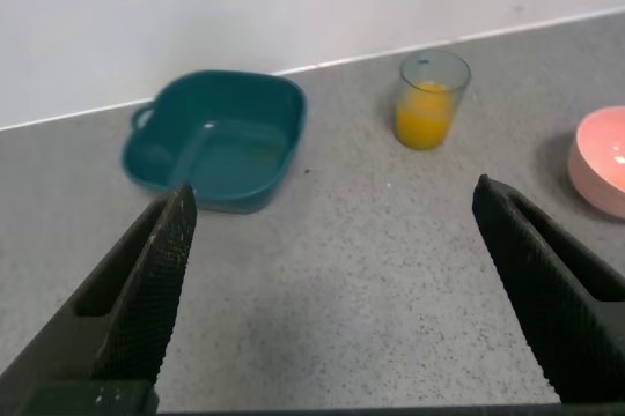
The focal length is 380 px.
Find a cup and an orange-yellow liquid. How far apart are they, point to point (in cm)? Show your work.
Cup: pixel (435, 71), depth ≈ 48.9 cm
Orange-yellow liquid: pixel (425, 109), depth ≈ 46.1 cm
Difference across the image ≈ 6.2 cm
Depth difference = 48.9 − 46.1 = 2.8 cm
Total distance = √(difference across the image² + depth difference²) = √(6.2² + 2.8²) = 6.8 cm
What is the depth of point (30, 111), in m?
0.613
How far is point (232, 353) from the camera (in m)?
0.394
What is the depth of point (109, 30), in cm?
53.8
